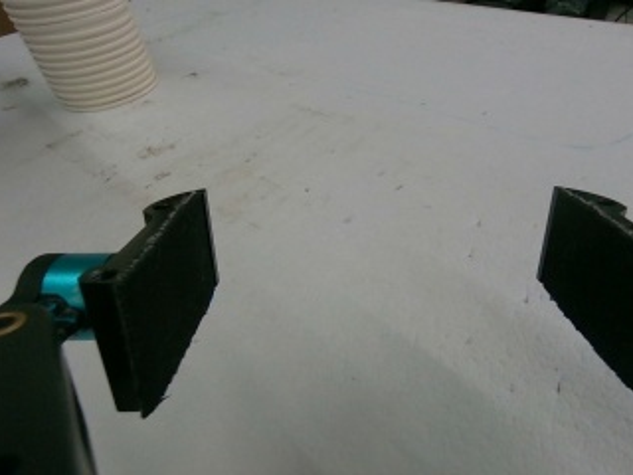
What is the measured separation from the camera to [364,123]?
0.252 metres

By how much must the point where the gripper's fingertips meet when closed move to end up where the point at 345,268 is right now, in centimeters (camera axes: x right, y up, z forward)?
(-0.4, -0.6, 5.8)

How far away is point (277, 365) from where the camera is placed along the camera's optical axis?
5.56 inches

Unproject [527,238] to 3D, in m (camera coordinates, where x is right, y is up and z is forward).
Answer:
(0.085, 0.000, 0.167)

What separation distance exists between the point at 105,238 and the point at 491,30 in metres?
0.327

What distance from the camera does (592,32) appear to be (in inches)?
12.53

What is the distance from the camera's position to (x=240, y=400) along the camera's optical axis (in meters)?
0.134

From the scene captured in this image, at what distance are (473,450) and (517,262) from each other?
0.075m

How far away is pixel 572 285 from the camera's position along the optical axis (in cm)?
9.1

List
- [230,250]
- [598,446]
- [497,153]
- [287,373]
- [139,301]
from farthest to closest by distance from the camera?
[497,153] → [230,250] → [287,373] → [598,446] → [139,301]

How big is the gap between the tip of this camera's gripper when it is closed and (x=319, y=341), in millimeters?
47

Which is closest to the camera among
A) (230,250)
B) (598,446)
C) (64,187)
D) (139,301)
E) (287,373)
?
(139,301)

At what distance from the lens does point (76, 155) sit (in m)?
0.265

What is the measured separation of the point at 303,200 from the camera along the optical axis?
0.204 metres

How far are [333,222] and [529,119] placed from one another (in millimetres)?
135

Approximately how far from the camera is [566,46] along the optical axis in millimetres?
304

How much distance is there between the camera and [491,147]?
0.218m

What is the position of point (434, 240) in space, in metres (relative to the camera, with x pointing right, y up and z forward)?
(0.048, -0.001, 0.174)

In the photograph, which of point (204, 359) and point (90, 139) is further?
point (90, 139)

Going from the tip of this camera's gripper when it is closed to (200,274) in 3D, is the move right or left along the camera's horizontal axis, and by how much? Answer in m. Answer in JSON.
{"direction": "left", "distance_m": 0.043}

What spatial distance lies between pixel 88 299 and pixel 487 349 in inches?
4.53

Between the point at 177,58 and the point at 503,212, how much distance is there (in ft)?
1.033

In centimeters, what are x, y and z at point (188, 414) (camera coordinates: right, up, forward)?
(-3.8, -5.4, 13.3)

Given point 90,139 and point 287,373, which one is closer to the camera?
point 287,373

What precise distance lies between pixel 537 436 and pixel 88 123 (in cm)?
31.0

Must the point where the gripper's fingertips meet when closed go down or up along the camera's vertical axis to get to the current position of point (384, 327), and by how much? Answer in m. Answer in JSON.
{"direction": "down", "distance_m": 0.024}

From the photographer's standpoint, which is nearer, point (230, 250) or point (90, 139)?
point (230, 250)
